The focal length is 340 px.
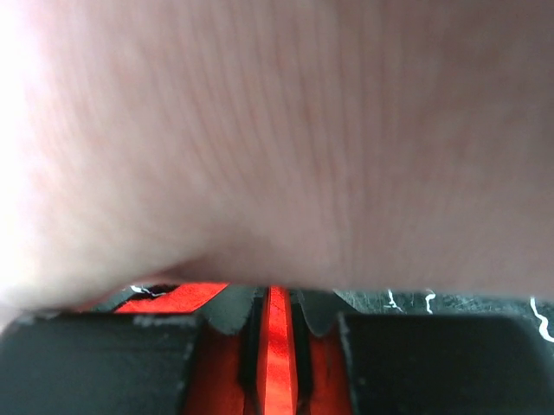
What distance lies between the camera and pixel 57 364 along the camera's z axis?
0.102 ft

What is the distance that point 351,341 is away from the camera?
0.04 metres

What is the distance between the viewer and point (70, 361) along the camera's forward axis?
31 millimetres

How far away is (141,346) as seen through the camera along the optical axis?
3.2 cm

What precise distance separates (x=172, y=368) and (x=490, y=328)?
33 millimetres

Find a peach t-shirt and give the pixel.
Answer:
[277,130]

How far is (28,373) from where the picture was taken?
3.1 centimetres

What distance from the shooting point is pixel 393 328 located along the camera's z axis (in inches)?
1.31

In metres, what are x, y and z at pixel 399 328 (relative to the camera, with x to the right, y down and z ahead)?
(0.012, 0.012, 0.033)

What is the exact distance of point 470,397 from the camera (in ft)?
0.10

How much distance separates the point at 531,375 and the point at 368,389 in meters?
0.01

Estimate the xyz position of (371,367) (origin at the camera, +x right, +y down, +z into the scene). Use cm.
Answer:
(0.9, 1.6, 3.4)

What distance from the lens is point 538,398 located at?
0.096ft
